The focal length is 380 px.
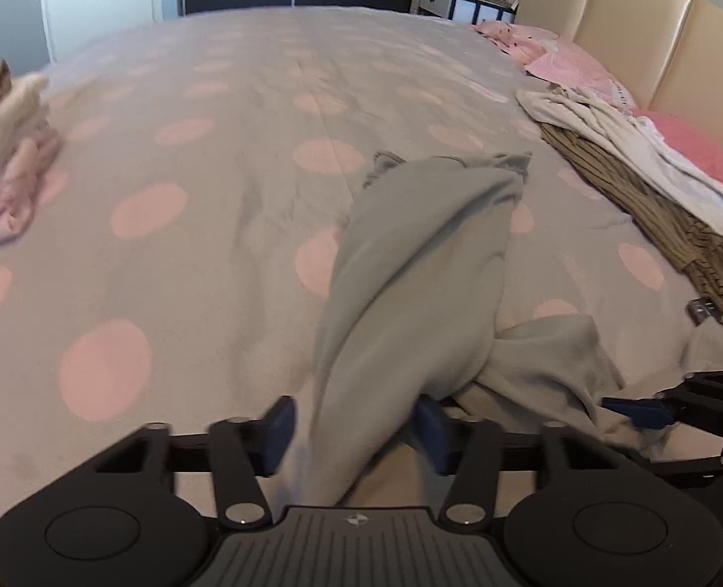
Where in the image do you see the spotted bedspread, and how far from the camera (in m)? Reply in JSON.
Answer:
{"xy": [193, 190], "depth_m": 0.305}

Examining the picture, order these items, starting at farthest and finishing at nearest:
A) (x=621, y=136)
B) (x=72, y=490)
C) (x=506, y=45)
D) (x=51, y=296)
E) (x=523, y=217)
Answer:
(x=506, y=45), (x=621, y=136), (x=523, y=217), (x=51, y=296), (x=72, y=490)

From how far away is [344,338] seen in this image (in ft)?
0.596

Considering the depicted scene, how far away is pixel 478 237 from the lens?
0.793ft

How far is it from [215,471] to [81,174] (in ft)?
1.328

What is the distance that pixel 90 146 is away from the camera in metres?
0.354

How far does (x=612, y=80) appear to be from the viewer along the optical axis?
2.757ft

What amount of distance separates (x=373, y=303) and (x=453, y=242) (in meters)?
0.075

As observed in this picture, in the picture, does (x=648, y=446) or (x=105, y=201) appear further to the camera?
(x=105, y=201)

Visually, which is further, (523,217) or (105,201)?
(523,217)

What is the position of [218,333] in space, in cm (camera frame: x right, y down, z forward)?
(-8.8, 2.4, 21.9)

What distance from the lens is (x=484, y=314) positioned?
188 mm

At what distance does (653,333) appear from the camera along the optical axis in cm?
27.2

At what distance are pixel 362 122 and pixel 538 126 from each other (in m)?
0.322

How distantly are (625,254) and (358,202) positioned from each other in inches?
11.83

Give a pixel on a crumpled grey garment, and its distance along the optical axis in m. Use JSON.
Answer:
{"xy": [419, 259], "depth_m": 0.213}

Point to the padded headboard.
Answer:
(657, 44)

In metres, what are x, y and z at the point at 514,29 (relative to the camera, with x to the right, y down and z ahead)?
(0.536, -0.938, 1.006)

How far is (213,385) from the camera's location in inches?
7.78

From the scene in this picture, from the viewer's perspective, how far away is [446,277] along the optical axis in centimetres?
20.7
